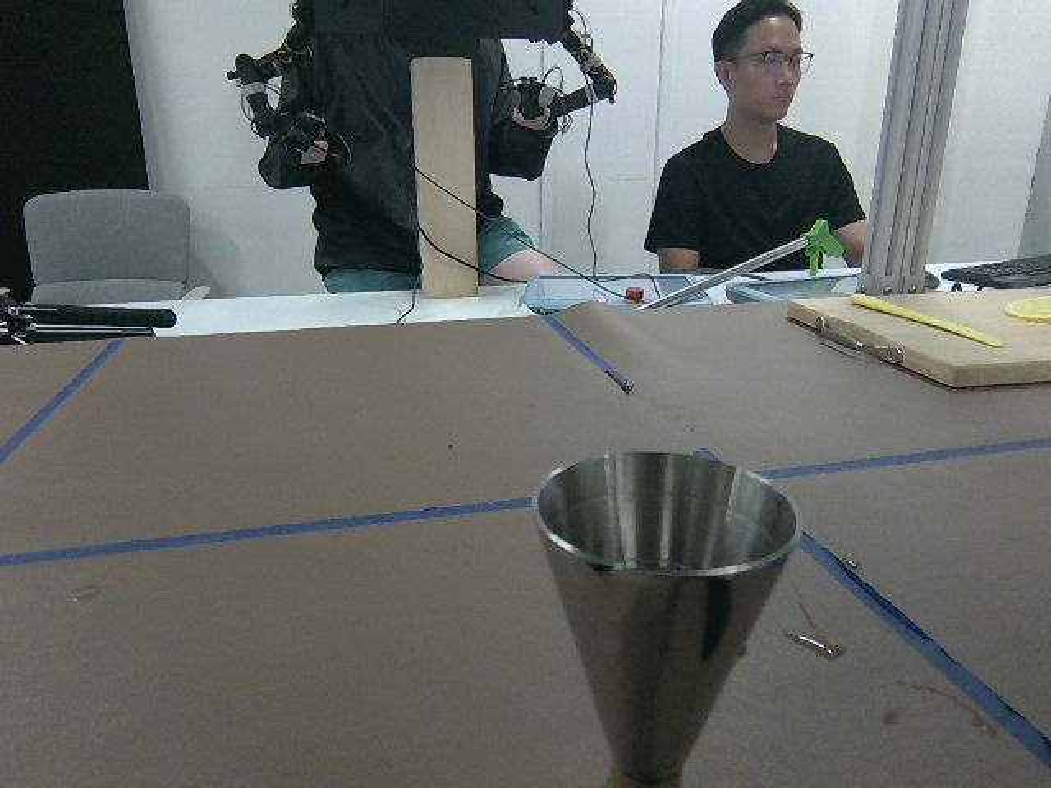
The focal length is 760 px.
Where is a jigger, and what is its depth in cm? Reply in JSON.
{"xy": [665, 545], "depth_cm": 16.3}
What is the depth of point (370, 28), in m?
1.202
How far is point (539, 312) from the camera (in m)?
1.190
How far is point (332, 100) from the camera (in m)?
1.611
